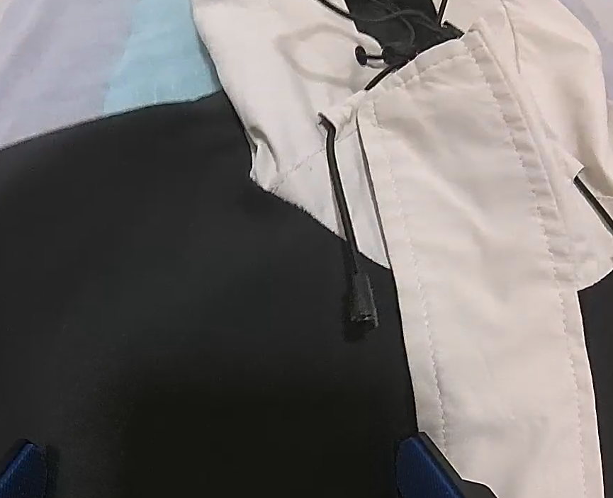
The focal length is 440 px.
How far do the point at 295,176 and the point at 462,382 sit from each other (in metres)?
0.08

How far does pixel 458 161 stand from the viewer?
144 mm

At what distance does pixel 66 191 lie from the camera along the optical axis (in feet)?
0.42

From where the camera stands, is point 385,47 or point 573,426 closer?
point 573,426

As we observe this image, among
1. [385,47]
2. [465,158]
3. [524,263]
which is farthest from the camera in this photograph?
[385,47]

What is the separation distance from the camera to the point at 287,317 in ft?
0.36

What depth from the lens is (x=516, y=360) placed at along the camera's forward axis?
10.5 cm

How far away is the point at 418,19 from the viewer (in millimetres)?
220

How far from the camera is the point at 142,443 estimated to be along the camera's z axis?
0.09 metres

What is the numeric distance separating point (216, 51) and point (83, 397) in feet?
0.54

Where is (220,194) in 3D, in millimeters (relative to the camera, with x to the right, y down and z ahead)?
(-26, -17, 133)

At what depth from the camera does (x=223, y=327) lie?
0.11 m

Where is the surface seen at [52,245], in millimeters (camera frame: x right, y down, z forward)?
(-75, -3, 116)

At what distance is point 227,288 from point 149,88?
16.6cm

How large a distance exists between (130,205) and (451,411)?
108 millimetres

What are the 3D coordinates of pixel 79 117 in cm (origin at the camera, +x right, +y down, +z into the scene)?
(-12.1, -7.9, 21.4)

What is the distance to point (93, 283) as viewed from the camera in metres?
0.11

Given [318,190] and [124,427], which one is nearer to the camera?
[124,427]

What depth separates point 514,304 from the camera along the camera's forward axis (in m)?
0.12

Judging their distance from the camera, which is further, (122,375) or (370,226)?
(370,226)

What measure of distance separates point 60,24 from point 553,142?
350mm

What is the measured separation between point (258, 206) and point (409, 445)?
0.261 ft

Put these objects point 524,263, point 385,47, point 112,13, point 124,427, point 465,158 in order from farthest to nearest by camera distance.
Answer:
point 112,13 > point 385,47 > point 465,158 > point 524,263 > point 124,427
